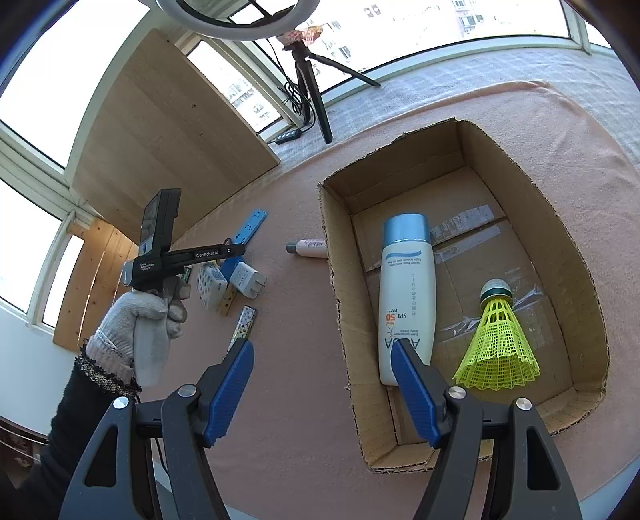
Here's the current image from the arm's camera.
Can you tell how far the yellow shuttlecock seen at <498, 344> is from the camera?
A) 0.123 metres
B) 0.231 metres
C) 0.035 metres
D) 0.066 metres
A)
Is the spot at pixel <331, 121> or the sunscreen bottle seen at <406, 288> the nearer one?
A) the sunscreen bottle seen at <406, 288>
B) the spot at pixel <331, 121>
A)
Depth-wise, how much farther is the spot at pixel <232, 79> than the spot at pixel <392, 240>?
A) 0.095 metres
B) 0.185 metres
B)
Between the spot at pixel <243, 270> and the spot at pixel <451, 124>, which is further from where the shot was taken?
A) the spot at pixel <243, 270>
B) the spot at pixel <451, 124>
A)
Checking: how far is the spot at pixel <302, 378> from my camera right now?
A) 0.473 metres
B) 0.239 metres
B)
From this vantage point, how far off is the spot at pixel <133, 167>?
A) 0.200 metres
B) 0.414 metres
B)
